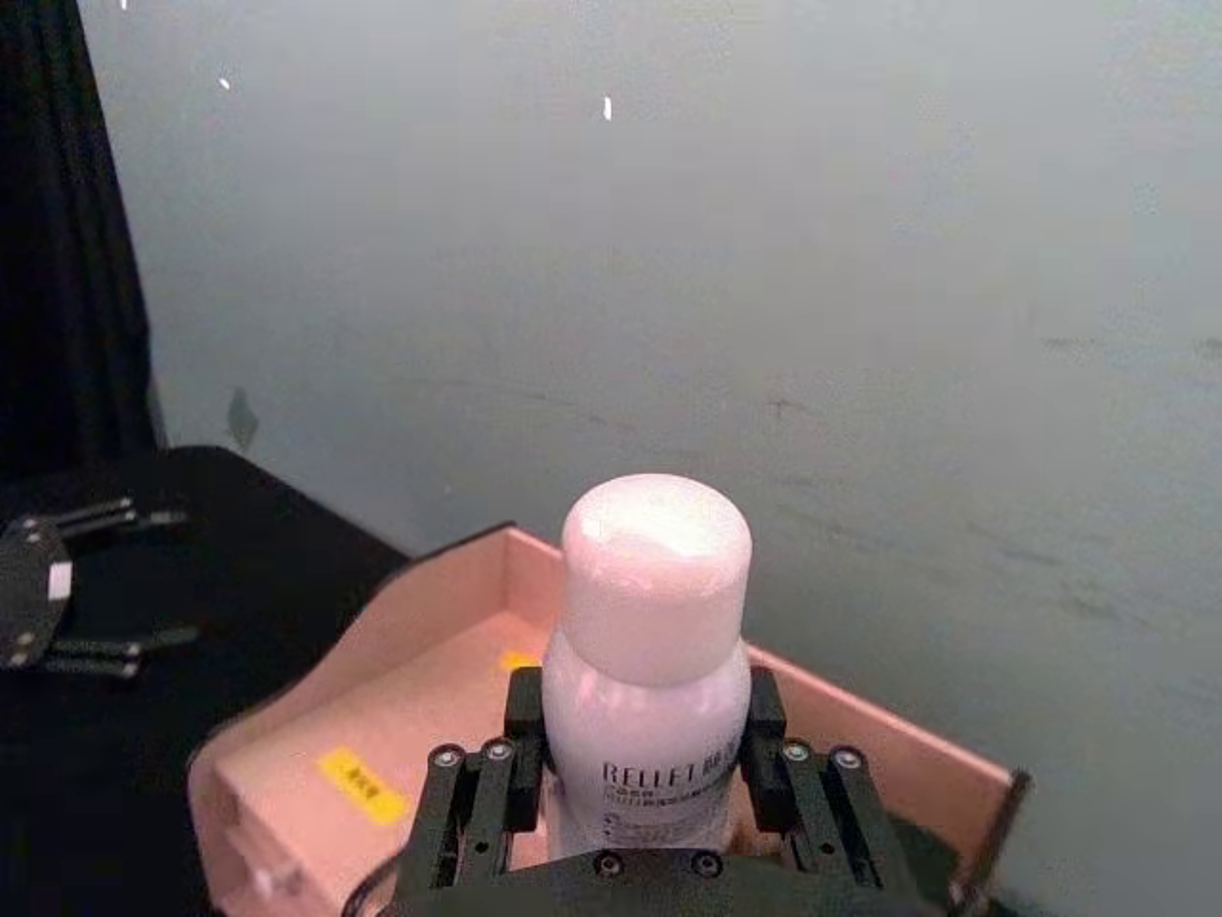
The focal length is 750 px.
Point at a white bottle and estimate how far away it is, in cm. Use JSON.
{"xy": [646, 677], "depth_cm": 12.8}
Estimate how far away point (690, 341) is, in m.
0.422
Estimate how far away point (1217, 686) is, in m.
0.306
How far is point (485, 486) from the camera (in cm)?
57.4
